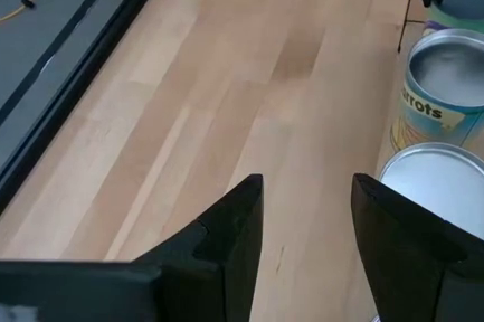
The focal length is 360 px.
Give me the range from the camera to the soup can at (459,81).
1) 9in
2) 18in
1) 9in
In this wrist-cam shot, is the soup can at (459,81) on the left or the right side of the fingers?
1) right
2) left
1) right
